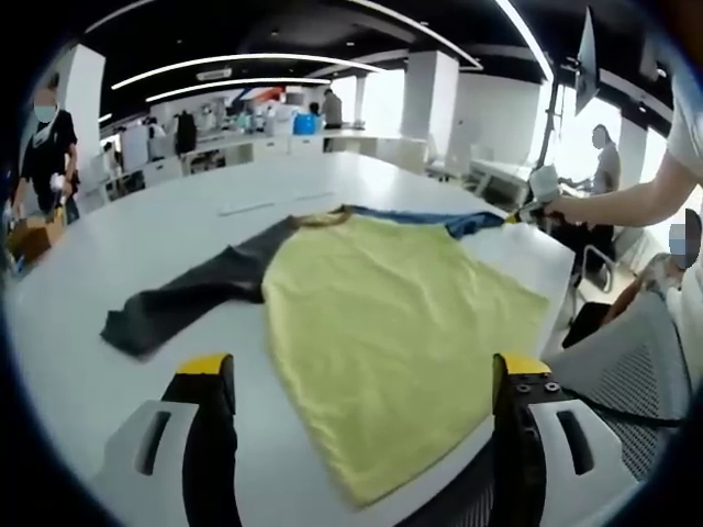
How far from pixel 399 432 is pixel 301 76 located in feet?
24.691

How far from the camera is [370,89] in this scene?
192.55 inches

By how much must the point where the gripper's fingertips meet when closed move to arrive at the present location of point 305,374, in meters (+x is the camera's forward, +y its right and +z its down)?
(0.061, -0.047, 0.053)

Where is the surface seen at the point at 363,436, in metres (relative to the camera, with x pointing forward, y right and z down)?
(0.143, 0.001, 0.138)

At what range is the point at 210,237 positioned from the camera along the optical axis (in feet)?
1.196

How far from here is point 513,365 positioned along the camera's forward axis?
0.083m

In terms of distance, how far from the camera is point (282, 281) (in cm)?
28.2

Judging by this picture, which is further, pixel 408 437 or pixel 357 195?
pixel 357 195

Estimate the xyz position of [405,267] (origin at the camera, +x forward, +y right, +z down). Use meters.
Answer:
(0.331, 0.064, 0.012)

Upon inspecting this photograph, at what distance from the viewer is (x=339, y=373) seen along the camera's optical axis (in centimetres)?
19.1

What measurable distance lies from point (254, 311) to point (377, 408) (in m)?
0.168

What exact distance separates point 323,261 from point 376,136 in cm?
293.1

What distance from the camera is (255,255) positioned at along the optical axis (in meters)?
0.323

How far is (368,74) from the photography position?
4.770 meters

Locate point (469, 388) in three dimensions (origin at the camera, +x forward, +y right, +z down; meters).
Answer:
(0.179, 0.103, 0.123)

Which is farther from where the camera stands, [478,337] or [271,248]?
[271,248]

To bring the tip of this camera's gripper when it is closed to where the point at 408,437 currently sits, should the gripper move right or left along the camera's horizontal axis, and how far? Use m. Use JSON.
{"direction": "right", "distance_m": 0.040}

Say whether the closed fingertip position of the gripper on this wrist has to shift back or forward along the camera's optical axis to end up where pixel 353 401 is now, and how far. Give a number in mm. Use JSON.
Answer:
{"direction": "forward", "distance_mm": 45}

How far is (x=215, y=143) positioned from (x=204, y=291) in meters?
2.665

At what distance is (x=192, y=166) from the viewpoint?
133.94 inches

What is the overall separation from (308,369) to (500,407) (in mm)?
166

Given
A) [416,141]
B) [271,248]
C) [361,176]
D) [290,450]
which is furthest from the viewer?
[416,141]

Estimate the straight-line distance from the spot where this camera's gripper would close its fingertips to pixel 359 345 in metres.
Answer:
0.100

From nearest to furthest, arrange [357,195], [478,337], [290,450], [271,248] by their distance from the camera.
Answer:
1. [290,450]
2. [478,337]
3. [271,248]
4. [357,195]

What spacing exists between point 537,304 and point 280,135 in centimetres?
251.2

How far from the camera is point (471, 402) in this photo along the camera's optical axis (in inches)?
6.55

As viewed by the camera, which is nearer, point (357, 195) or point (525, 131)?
point (357, 195)
